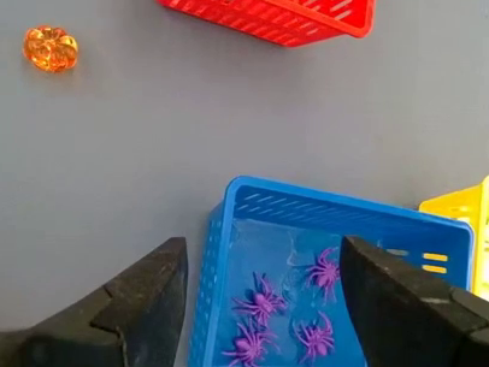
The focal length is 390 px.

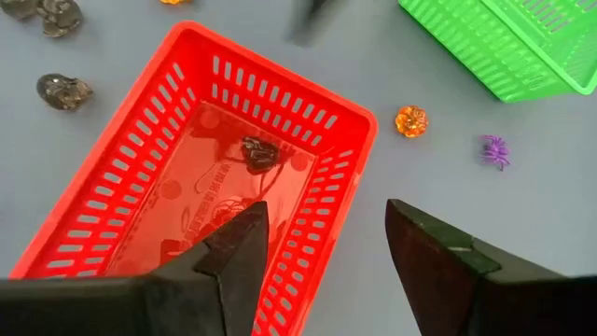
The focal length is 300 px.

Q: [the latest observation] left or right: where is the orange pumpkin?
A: Right.
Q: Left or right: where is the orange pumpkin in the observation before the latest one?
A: Left.
